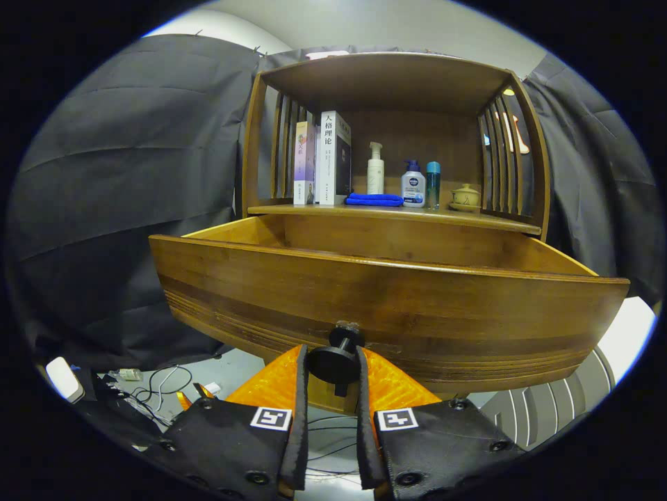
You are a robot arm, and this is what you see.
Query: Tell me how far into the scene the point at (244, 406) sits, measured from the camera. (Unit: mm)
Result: The distance between the lens and the point at (244, 406) is 62 mm.
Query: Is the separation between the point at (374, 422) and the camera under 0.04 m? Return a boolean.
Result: False
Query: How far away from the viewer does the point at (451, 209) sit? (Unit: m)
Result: Looking through the camera, the point at (451, 209) is about 0.568 m away.
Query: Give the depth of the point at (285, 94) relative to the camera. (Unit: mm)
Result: The point at (285, 94) is at a depth of 467 mm.
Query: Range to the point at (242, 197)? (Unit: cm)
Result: The point at (242, 197) lies at roughly 42.2 cm from the camera.
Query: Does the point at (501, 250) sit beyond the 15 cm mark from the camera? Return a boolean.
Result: True
